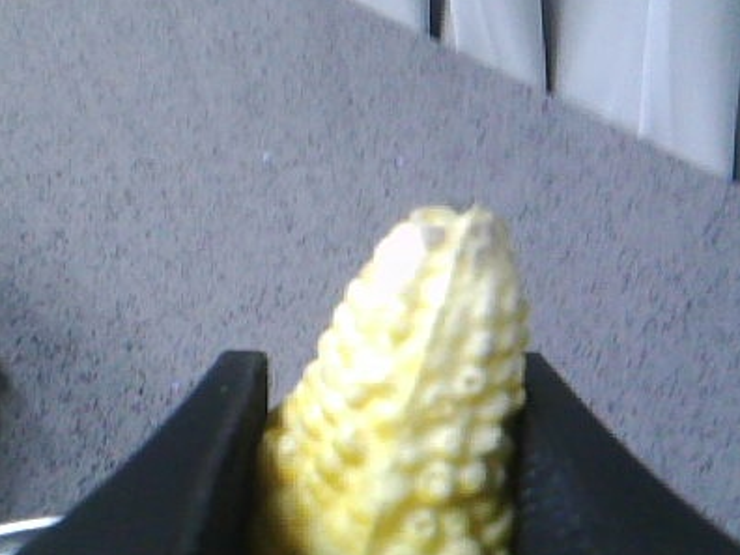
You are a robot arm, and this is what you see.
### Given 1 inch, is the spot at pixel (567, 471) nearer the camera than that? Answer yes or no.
no

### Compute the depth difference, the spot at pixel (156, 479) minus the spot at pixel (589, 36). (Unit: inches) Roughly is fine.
Approximately -16 inches.

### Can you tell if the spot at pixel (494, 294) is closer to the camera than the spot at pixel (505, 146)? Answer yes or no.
yes

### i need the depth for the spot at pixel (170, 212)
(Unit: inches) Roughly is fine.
That's 21 inches.

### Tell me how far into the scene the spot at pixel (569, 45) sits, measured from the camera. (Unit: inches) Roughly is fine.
Depth: 20 inches.

